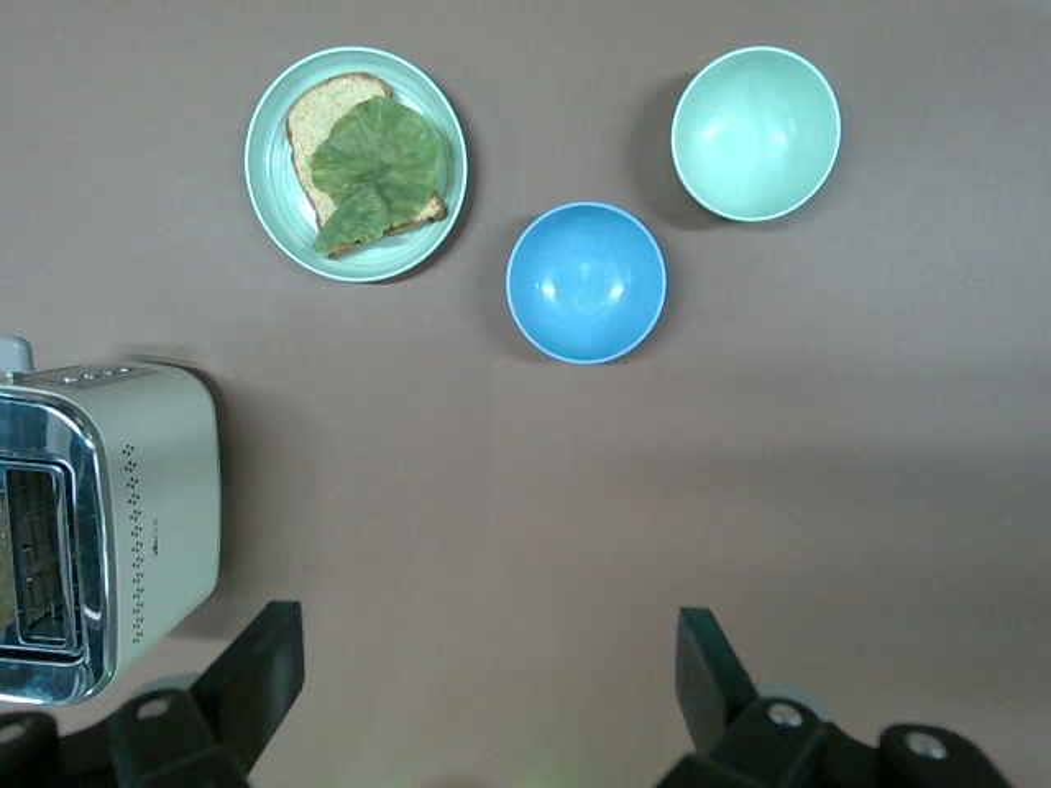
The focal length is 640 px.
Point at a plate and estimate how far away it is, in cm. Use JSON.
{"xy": [271, 183], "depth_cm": 57.4}
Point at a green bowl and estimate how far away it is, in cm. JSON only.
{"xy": [754, 133], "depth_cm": 55.7}
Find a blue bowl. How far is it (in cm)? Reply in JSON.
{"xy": [585, 284], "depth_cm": 57.9}
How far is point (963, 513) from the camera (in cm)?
61.1
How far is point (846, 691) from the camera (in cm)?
64.9
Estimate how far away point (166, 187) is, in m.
0.59
